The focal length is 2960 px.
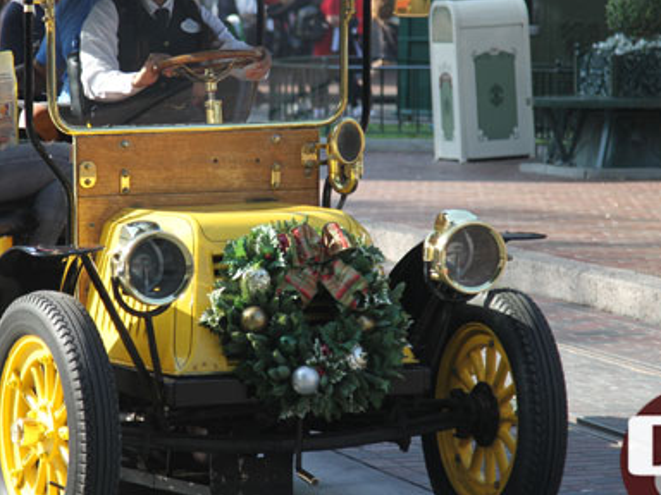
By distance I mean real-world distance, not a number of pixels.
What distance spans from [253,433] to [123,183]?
97 centimetres

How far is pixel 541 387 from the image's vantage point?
7.58 metres

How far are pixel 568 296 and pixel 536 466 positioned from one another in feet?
22.5

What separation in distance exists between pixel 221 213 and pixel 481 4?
1694 cm

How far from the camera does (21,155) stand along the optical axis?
843 centimetres

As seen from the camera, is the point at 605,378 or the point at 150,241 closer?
the point at 150,241

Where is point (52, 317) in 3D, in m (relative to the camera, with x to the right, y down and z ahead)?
(-0.68, 0.17, 7.19)

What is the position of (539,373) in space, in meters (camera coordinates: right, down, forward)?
(0.53, 0.32, 7.59)

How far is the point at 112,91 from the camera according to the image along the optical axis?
26.8 ft

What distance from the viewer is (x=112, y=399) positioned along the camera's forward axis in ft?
23.0

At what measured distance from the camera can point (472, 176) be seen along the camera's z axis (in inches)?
891

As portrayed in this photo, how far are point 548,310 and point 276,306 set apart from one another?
667 centimetres

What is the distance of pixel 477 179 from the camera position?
873 inches

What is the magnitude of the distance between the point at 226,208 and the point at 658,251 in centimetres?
763

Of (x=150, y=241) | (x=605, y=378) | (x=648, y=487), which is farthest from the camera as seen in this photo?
(x=605, y=378)

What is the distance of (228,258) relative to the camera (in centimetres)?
752

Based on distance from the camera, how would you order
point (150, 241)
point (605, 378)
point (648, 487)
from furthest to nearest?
point (605, 378), point (648, 487), point (150, 241)

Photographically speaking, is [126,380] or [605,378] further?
[605,378]

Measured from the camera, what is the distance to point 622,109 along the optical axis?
2238 cm

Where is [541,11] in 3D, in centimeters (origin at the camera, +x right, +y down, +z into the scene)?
(199, -223, 2794)

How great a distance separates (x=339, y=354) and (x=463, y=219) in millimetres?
565

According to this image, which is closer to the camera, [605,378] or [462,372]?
[462,372]

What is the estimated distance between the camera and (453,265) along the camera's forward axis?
7.75m
